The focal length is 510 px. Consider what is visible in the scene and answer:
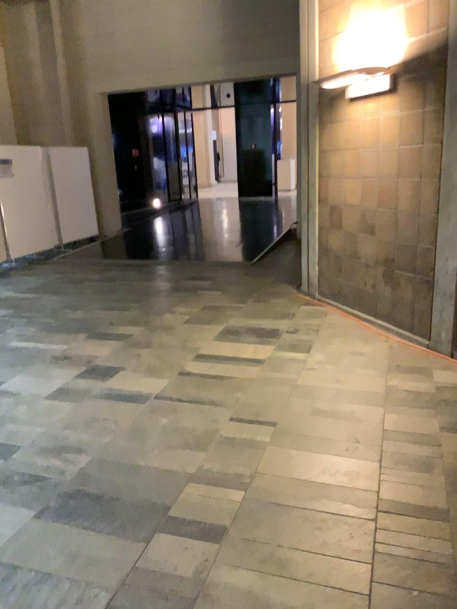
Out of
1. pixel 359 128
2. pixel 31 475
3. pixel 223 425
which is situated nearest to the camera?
pixel 31 475

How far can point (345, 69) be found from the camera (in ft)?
14.8

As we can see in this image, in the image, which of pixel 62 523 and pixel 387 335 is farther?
pixel 387 335

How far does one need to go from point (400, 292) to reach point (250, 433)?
6.78 ft

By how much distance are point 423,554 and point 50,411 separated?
2346 mm

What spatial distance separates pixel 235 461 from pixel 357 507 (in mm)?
674

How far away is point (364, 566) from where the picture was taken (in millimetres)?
1955

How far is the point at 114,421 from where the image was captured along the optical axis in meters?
3.16

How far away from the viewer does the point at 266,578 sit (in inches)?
74.6

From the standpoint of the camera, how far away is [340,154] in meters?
4.80

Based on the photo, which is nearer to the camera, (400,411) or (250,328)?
(400,411)

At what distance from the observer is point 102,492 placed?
2.48 metres

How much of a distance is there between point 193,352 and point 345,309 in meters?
1.66

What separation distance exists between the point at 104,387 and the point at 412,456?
2.09 metres

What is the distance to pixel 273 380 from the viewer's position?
3.61 m

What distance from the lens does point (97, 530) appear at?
222cm

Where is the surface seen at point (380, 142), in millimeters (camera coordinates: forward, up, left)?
(4258, 1303, -1288)

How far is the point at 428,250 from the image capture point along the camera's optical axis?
3920mm

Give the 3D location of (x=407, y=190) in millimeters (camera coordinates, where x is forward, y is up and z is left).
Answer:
(4039, 857, -1431)

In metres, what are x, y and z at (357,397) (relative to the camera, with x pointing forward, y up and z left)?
(3.31, -0.65, -0.85)

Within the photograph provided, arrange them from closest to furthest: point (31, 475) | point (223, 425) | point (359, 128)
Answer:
point (31, 475) → point (223, 425) → point (359, 128)

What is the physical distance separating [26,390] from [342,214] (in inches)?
126
